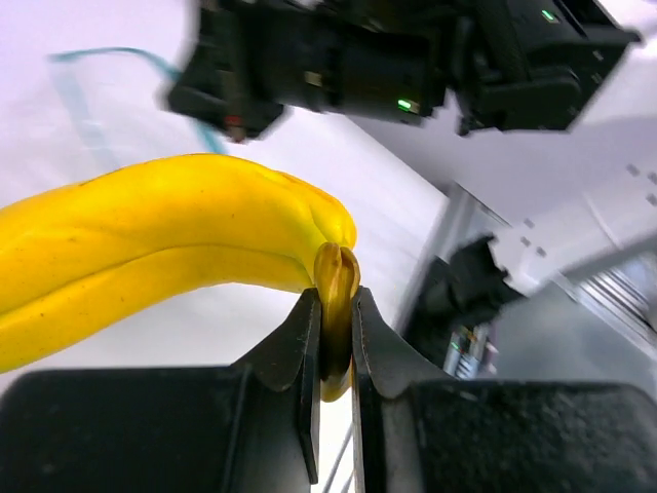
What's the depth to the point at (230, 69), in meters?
0.244 m
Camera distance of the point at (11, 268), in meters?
0.153 m
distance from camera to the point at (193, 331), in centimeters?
40.1 cm
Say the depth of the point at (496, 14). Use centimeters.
19.3 cm
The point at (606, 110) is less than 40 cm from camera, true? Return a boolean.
True
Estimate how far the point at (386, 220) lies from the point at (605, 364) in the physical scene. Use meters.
0.470 m
